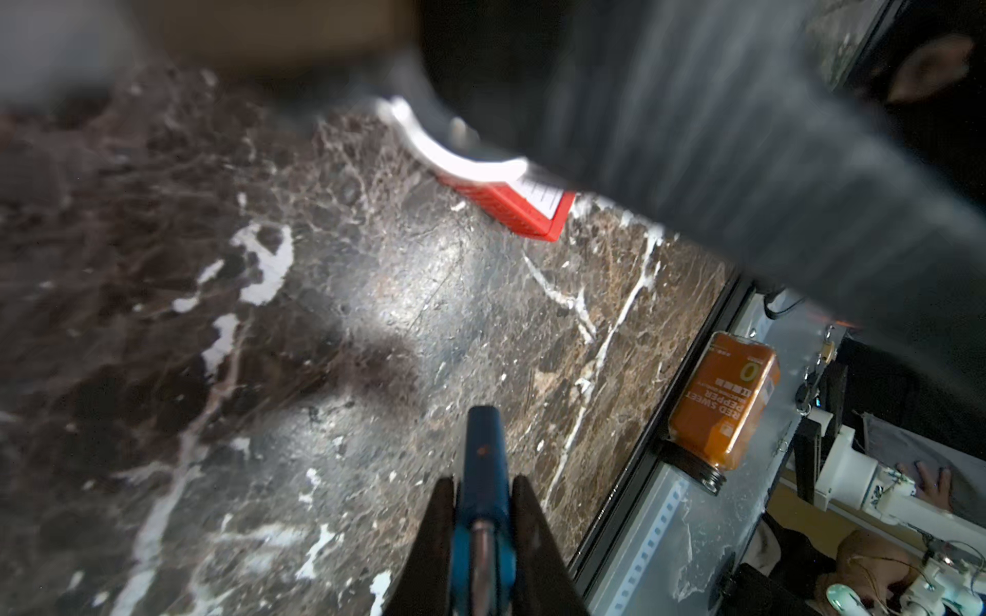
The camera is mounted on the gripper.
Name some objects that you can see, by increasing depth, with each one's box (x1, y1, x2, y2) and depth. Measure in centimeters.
red box: [441, 178, 576, 242], 11.4 cm
orange spice jar: [665, 332, 780, 494], 24.4 cm

